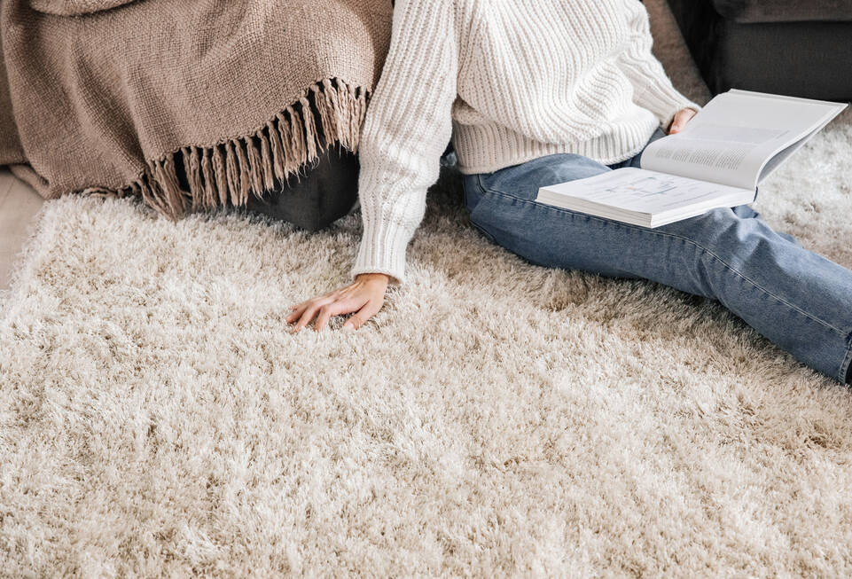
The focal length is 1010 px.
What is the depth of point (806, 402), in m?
1.19
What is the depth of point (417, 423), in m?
1.18
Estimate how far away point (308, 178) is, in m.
1.44
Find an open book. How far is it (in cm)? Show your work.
Position in the image: (700, 161)
Edge pixels: (541, 201), (844, 103)
Span in pixels = √((844 − 541)² + (201 − 103)²) = 318 px
Real span ≈ 41.0 cm
Distance from the camera = focal length × real span ÷ span in pixels = 1010 × 41.0 ÷ 318 = 130.2 cm
